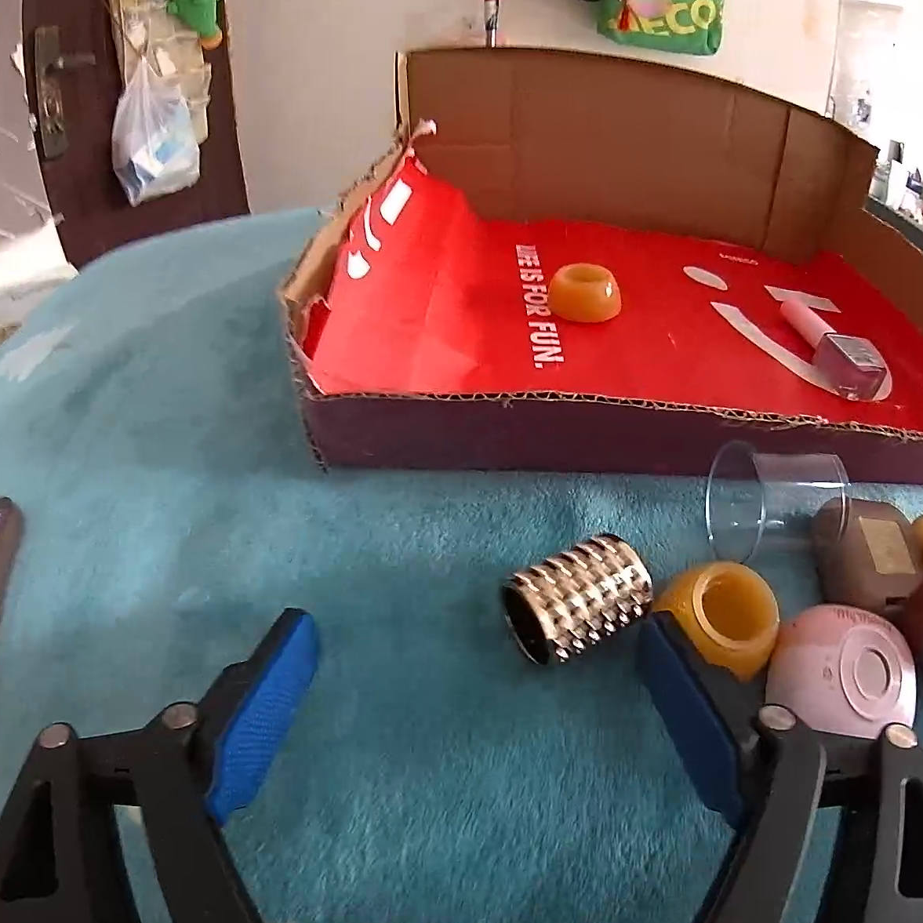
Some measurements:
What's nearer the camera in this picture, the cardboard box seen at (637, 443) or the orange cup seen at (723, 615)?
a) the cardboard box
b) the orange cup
b
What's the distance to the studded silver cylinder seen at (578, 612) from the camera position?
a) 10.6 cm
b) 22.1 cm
a
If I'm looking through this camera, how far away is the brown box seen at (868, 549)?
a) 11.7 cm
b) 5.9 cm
a
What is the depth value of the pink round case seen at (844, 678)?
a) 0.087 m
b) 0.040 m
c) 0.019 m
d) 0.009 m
a
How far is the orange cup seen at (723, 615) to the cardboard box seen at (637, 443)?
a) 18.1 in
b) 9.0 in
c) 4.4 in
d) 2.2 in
d
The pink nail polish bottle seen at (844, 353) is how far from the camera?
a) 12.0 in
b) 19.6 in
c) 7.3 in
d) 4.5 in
c
